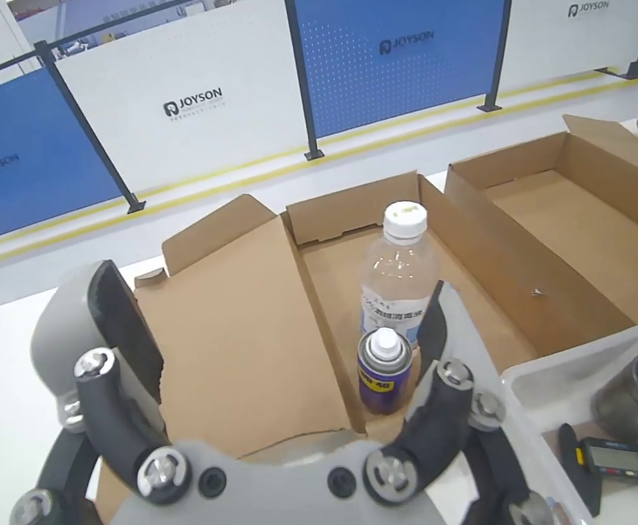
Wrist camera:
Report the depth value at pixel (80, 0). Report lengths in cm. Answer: Around 201.1 cm.
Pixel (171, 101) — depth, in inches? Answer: Looks like 75.9 in.
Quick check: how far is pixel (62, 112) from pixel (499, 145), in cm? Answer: About 287.2 cm apart.
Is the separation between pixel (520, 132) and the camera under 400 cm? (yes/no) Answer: yes
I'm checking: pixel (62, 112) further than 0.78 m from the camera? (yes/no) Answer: yes
